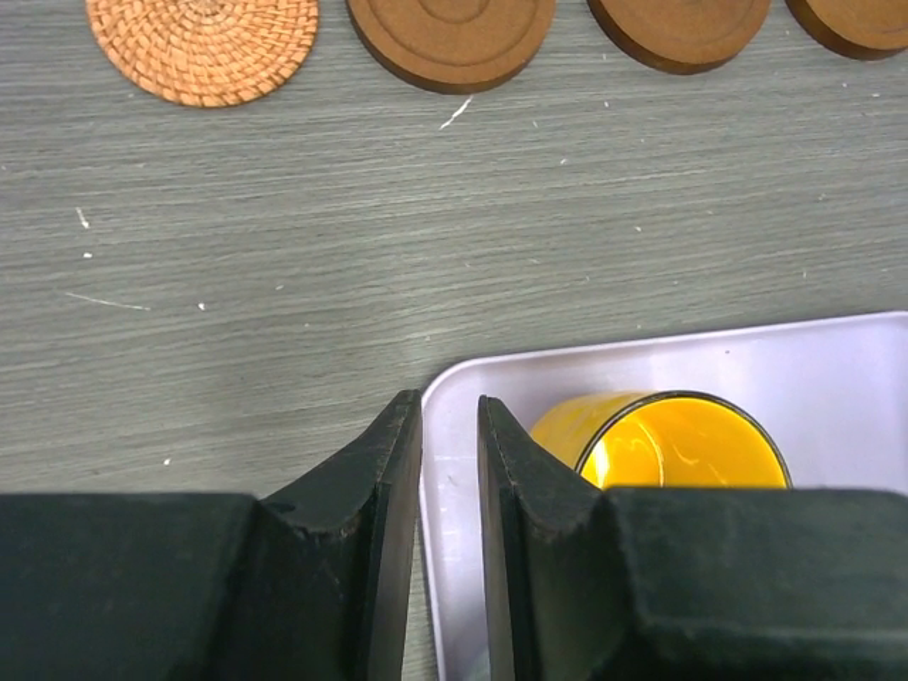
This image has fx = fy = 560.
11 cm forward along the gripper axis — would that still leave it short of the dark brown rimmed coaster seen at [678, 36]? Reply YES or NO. YES
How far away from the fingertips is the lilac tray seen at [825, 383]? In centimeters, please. around 26 cm
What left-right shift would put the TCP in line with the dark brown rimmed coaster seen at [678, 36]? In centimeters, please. right 12 cm
